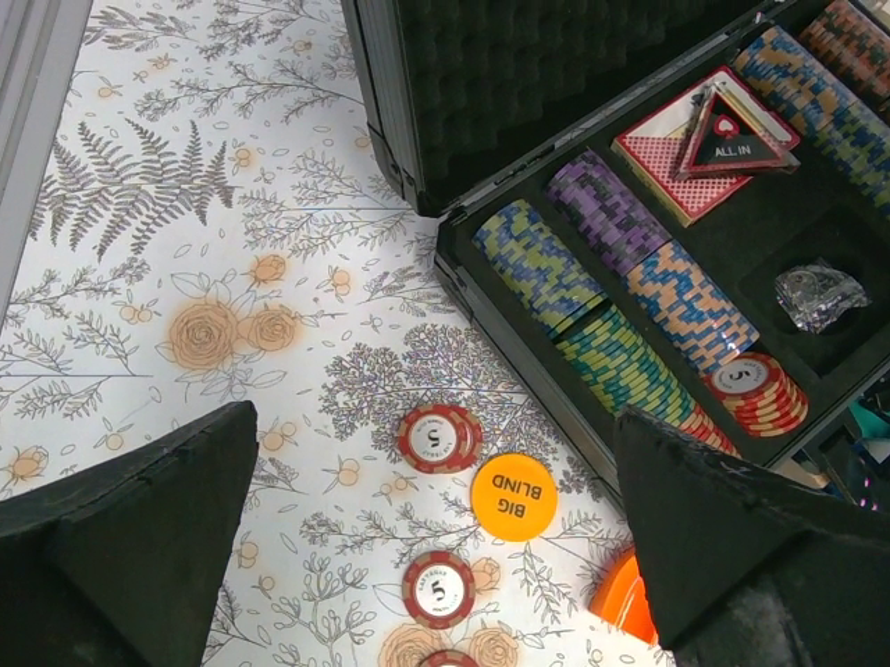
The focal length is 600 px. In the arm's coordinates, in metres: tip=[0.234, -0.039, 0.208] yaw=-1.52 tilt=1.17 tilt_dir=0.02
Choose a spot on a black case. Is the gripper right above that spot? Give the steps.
Black case: at (508, 82)
Where the gripper would land: (414, 475)
Error right in the picture ≈ 0.045 m
Error up in the picture ≈ 0.193 m
Picture right, in the arm's axes = (cos(yaw), sin(yaw)) = (cos(-1.52), sin(-1.52)) = (0.051, -0.999)
Picture up, in the arm's axes = (-sin(yaw), cos(yaw)) = (0.999, 0.051)
Move = error right · picture right + error up · picture up = 0.045 · (0.051, -0.999) + 0.193 · (0.999, 0.051) = (0.195, -0.035) m
Goal = tip + move = (0.234, -0.039) + (0.195, -0.035) = (0.429, -0.074) m
Distance to move = √(0.195² + (-0.035)²) = 0.198 m
Lined up (within 0.02 m)? 0.198 ≥ 0.02, so no
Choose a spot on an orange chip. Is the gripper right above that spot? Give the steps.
Orange chip: at (512, 493)
Where the gripper would land: (414, 475)
Error right in the picture ≈ 0.056 m
Error up in the picture ≈ -0.010 m
Picture right, in the arm's axes = (cos(yaw), sin(yaw)) = (cos(-1.52), sin(-1.52)) = (0.051, -0.999)
Picture up, in the arm's axes = (-sin(yaw), cos(yaw)) = (0.999, 0.051)
Move = error right · picture right + error up · picture up = 0.056 · (0.051, -0.999) + (-0.010) · (0.999, 0.051) = (-0.007, -0.056) m
Goal = tip + move = (0.234, -0.039) + (-0.007, -0.056) = (0.227, -0.095) m
Distance to move = √((-0.007)² + (-0.056)²) = 0.056 m
Lined up (within 0.02 m)? 0.056 ≥ 0.02, so no
